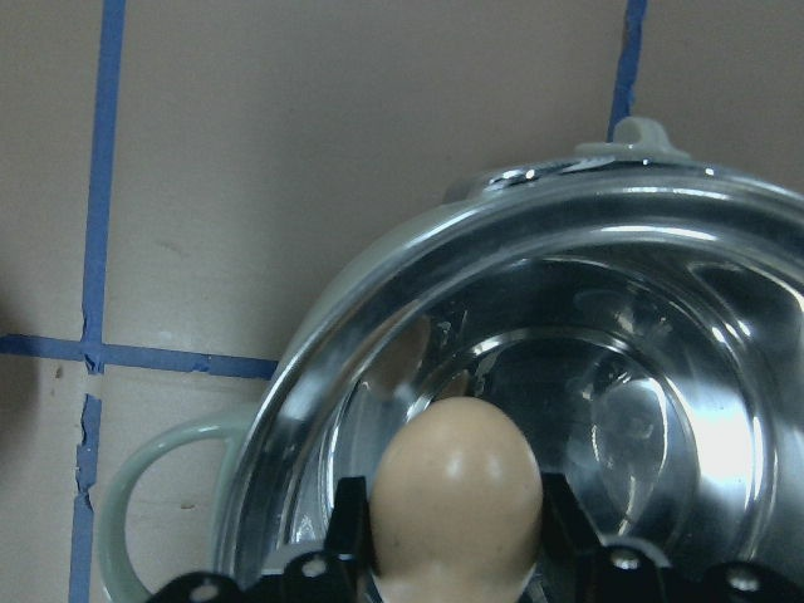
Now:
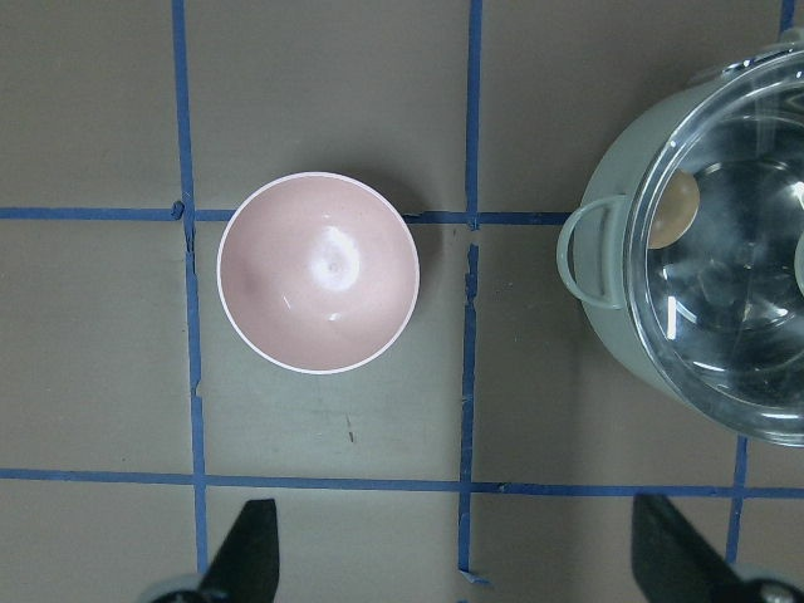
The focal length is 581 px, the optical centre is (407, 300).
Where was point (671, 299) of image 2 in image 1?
hidden
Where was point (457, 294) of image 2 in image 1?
[61, 480]
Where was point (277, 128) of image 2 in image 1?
out of view
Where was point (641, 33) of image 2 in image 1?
[396, 74]
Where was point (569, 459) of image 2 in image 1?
out of view
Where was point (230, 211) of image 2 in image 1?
out of view
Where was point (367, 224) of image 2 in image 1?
out of view
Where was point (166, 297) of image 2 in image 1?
out of view
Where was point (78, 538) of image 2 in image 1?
out of view
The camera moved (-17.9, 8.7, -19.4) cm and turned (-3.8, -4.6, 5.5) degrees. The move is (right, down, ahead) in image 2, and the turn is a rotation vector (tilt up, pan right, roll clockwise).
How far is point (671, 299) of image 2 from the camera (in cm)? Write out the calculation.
In image 1: hidden, so can't triangulate
Depth by eye ~ 44.9 cm
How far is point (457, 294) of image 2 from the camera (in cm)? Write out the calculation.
In image 1: (61, 480)
Lens distortion: small
Without the rotation = (61, 480) rotated by (3.8, 4.6, -5.5) degrees = (143, 460)
Shift in x = 143 - 457 = -314 px
Pixels from centre = 143 - 407 = -264 px
Depth = (focal length * move right - pixels from centre * move ahead) / shift = (581 * (-17.9) - (-264) * (-19.4)) / (-314) = (-10399.9 - 5121.6) / (-314) = -15521.5 / (-314) = 49.4 cm
